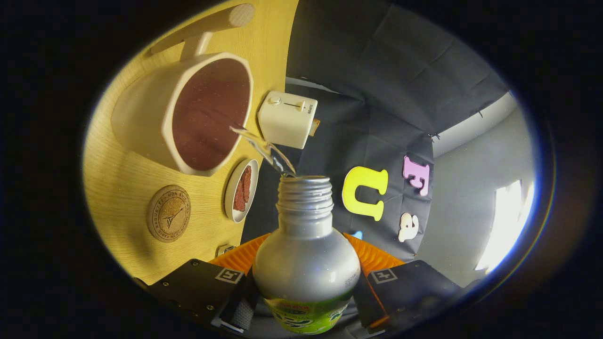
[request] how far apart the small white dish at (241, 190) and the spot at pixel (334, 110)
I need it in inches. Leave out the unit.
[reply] 30.6
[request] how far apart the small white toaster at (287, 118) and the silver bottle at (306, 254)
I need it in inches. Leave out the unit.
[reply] 15.4
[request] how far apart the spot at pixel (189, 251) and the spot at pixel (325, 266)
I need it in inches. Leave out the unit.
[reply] 10.3
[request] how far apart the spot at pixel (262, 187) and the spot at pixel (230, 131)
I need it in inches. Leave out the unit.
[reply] 24.0
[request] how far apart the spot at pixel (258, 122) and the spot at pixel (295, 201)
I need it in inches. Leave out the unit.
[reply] 17.7
